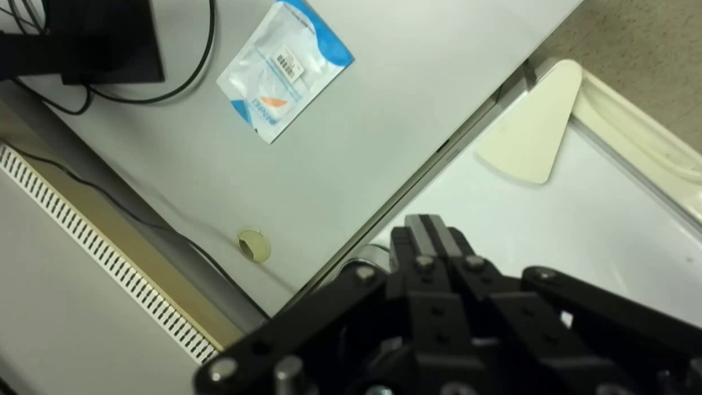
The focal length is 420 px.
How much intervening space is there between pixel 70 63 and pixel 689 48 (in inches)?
52.92

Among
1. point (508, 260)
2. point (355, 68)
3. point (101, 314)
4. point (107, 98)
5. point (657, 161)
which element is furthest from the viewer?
point (107, 98)

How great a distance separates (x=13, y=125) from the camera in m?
0.731

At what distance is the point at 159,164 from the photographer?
768 mm

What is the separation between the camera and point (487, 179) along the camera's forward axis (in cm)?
41.1

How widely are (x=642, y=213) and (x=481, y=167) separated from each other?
0.466 feet

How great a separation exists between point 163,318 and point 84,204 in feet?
0.741

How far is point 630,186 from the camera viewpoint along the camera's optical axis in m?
0.367

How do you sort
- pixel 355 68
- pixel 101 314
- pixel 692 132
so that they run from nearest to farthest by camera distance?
pixel 355 68
pixel 101 314
pixel 692 132

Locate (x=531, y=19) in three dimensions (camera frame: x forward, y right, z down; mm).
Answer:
(486, 209, -207)

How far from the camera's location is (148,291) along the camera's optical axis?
0.655 meters

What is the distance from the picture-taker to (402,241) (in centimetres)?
15.8

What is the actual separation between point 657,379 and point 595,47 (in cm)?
122.9

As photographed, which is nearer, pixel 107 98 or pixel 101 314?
pixel 101 314

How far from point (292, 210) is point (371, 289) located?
583 mm

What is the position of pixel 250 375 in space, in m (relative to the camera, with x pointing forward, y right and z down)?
(0.083, -0.020, 0.036)

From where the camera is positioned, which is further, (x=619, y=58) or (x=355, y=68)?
(x=619, y=58)

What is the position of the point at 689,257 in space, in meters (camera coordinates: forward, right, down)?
(0.363, 0.294, 0.052)

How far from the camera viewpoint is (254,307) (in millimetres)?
781

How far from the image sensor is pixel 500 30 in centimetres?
50.0

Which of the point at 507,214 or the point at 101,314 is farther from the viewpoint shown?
the point at 101,314

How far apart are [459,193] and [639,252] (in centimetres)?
16.6

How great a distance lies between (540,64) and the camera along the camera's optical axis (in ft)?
1.519
